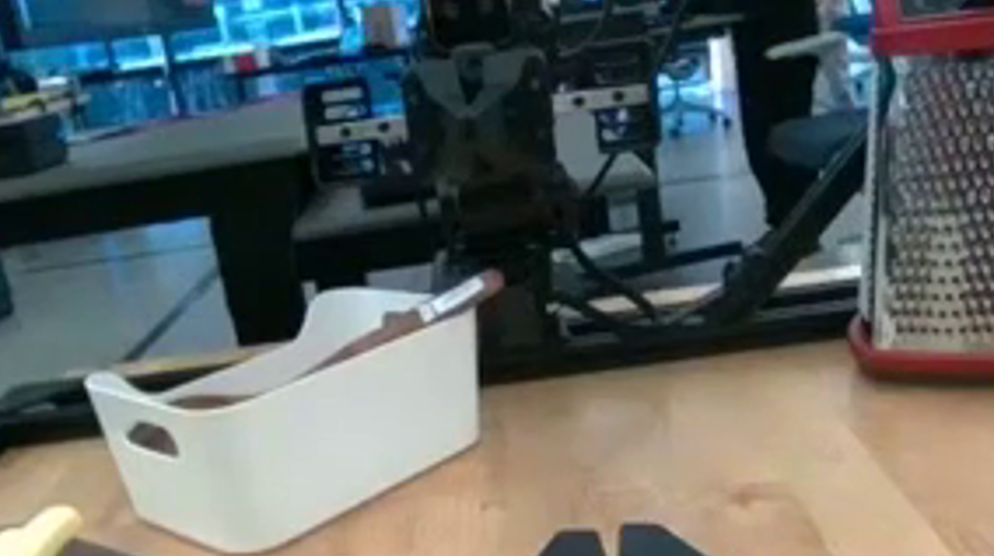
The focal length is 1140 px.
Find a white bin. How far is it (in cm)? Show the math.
Pixel: (292, 456)
Edges: (128, 481), (473, 357)
Span in the image = sqrt((473 - 128)^2 + (481 - 357)^2) = 367 px
Real span ≈ 19.9 cm
Distance = focal length * real span / span in the image = 1140 * 19.9 / 367 = 61.8 cm
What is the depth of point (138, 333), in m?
4.050
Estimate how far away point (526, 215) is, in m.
0.734
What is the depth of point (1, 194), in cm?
109.2
